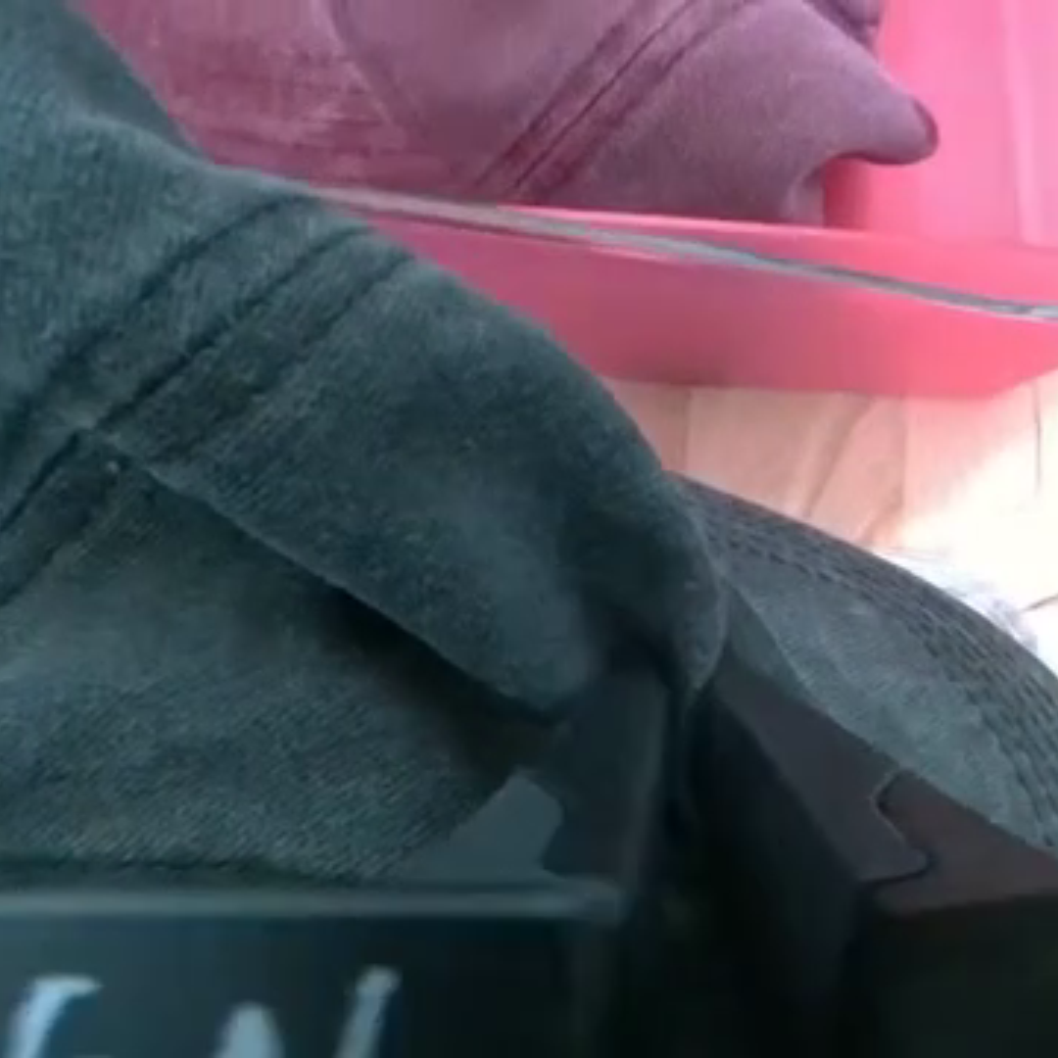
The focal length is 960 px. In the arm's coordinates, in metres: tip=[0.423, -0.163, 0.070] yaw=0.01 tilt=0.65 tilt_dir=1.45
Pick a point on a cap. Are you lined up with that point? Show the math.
Cap: at (95, 530)
Going straight down, the gripper lands at: (622, 751)
Error right in the picture ≈ -0.064 m
Error up in the picture ≈ 0.017 m
Picture right, in the arm's axes = (cos(yaw), sin(yaw)) = (cos(0.01), sin(0.01)) = (1.000, 0.010)
Picture up, in the arm's axes = (-sin(yaw), cos(yaw)) = (-0.010, 1.000)
Move = error right × picture right + error up × picture up = -0.064 × (1.000, 0.010) + 0.017 × (-0.010, 1.000) = (-0.064, 0.016) m
Target = tip + move = (0.423, -0.163) + (-0.064, 0.016) = (0.359, -0.147) m
Distance to move = √((-0.064)² + 0.016²) = 0.066 m
Lined up (within 0.02 m)? 0.066 ≥ 0.02, so no
